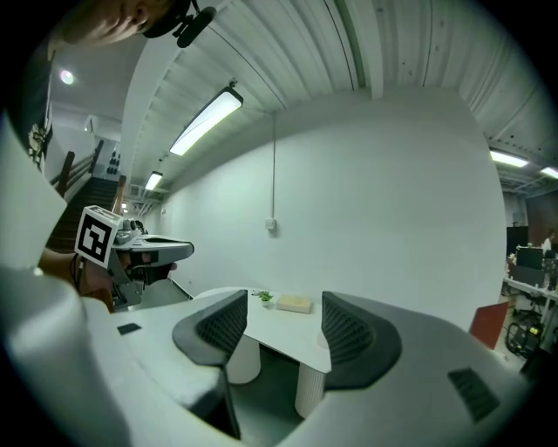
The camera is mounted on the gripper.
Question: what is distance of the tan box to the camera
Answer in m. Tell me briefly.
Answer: Somewhere near 0.789 meters.

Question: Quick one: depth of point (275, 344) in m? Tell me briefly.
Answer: 0.479 meters.

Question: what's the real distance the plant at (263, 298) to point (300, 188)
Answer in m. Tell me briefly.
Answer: 0.867 meters or so.

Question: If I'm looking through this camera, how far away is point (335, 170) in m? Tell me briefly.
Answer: Somewhere near 0.904 meters.

